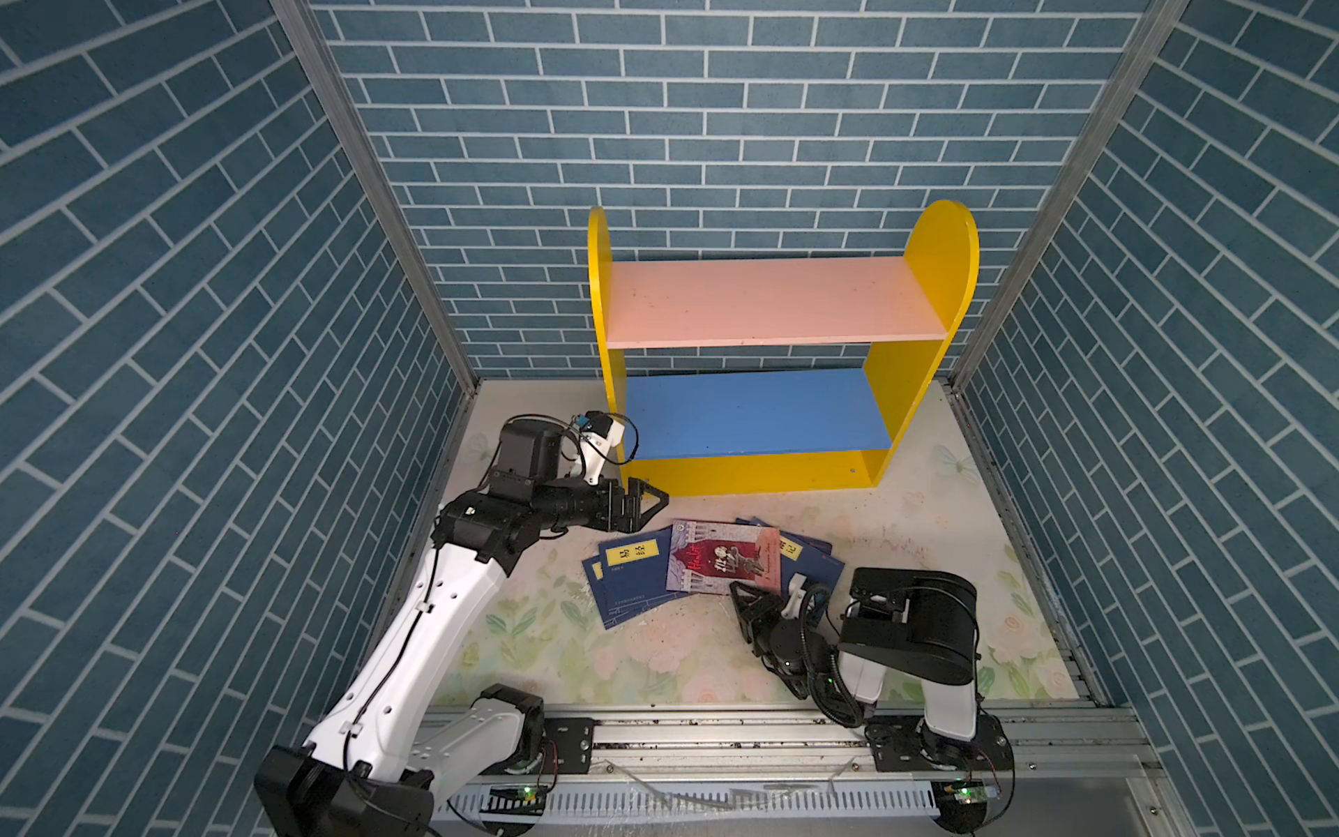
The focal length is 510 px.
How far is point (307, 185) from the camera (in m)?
0.764
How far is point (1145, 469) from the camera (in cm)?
75.5
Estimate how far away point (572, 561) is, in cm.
95.0
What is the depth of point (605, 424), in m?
0.667
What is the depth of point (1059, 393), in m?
0.943
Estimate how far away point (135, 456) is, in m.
0.519
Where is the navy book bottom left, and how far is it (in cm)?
(593, 567), 92.7 cm
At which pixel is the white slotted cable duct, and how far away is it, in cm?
(599, 794), 71.6 cm
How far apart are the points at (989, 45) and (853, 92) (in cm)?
19.7
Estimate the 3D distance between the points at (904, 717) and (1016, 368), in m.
0.723
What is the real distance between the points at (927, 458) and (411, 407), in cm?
108.0
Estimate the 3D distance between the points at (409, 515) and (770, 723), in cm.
79.0
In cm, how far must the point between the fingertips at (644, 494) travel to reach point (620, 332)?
23.4
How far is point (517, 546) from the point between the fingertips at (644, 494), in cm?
24.1
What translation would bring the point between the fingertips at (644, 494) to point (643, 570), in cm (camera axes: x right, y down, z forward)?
-2.0, 16.0, 18.6
